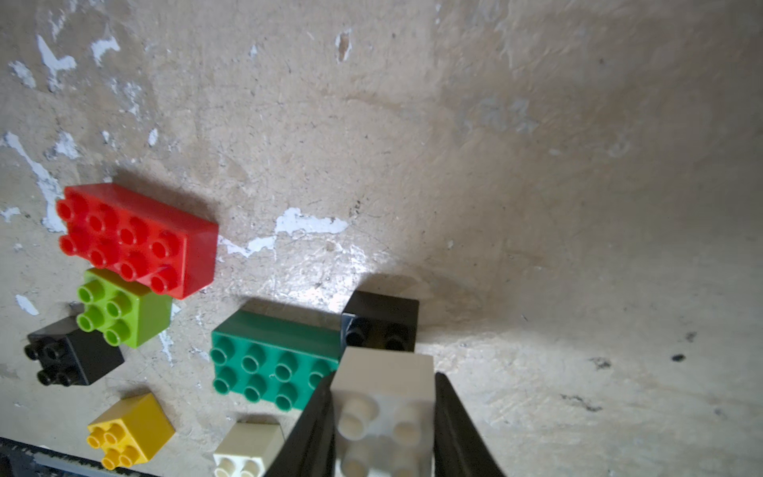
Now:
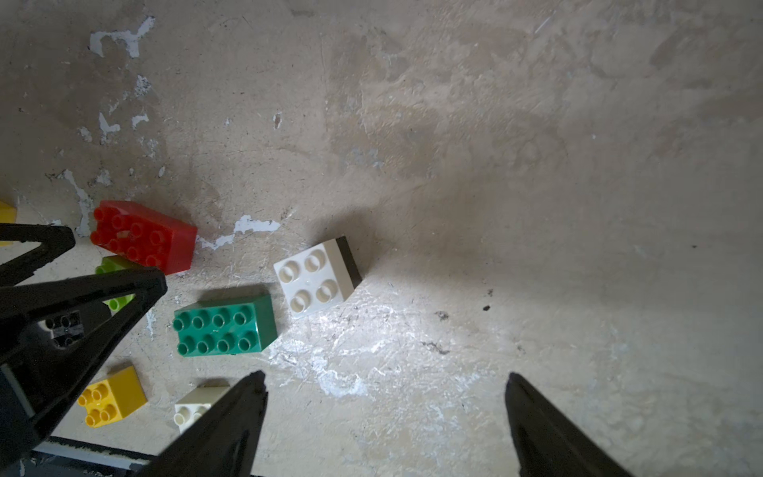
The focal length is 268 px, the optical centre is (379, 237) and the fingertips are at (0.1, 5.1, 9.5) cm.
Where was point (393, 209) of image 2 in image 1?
[544, 204]
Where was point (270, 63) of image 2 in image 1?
out of view
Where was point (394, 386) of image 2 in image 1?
[510, 442]
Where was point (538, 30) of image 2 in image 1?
out of view
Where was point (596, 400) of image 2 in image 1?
out of view
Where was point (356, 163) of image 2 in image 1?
[485, 125]
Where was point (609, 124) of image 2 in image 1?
out of view
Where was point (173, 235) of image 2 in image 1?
[183, 244]
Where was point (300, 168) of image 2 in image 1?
[384, 133]
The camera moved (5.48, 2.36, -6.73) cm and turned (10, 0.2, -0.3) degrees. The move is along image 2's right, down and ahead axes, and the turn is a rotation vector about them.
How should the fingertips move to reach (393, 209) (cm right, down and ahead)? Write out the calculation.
Same point in image 1: (544, 204)
Lens distortion: small
With the camera's turn undone = (544, 204) rotated by (-10, -0.2, 0.3) degrees = (542, 252)
Shift in x = 542 - 393 = 149 px
Pixels from centre = 542 - 379 = 163 px
Depth = (focal length · move right - pixels from centre · move ahead) / shift = (268 · 5.48 - 163 · (-6.73)) / 149 = (1468.64 - (-1096.99)) / 149 = 2565.63 / 149 = 17.2 cm
Right of the camera = (x - centre x) · depth / focal length = (393 - 379) · 17.2 / 268 = 0.9 cm
Down from the camera = (y - centre y) · depth / focal length = (209 - 237) · 17.2 / 268 = -1.8 cm
From the fingertips = (right, down, depth) - fingertips = (0.9, -1.8, 17.2) - (0.1, 5.1, 9.5) = (0.8, -6.9, 7.7) cm
Between the fingers? no
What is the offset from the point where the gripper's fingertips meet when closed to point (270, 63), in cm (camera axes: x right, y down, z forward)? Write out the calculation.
Same point in image 1: out of view, so can't triangulate
Depth ≈ 17.7 cm
Right of the camera ≈ -7.2 cm
Down from the camera ≈ -10.7 cm
From the fingertips = (right, down, depth) - fingertips = (-7.2, -10.7, 17.7) - (0.1, 5.1, 9.5) = (-7.3, -15.8, 8.2) cm
Between the fingers? no
